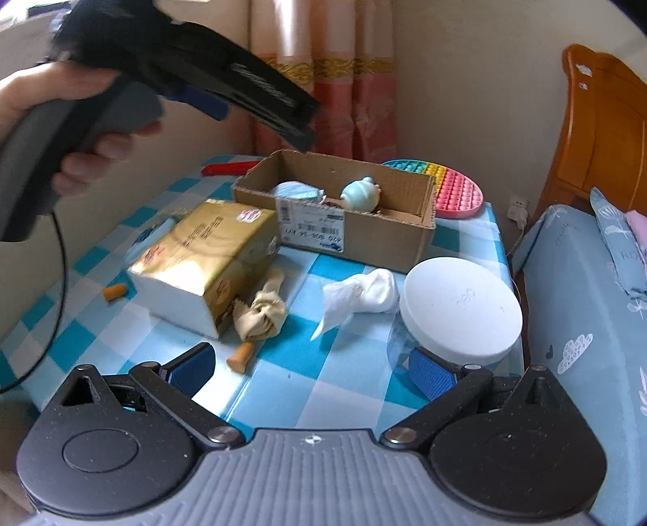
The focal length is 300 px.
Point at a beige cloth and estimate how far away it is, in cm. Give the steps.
Location: (261, 320)
Edge pixels: (233, 307), (284, 302)
Size in the image = √((284 − 233)² + (307 − 302)²) = 51 px
Physical size ≈ 4.4 cm
Distance from the camera = focal length × physical size ÷ size in the image = 300 × 4.4 ÷ 51 = 25.9 cm
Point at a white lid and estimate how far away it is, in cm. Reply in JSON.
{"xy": [461, 313], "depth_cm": 18.9}
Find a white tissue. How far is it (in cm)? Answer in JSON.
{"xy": [362, 293], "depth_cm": 26.4}
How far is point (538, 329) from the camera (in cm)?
68.1
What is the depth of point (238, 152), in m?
0.675
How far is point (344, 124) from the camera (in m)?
0.641
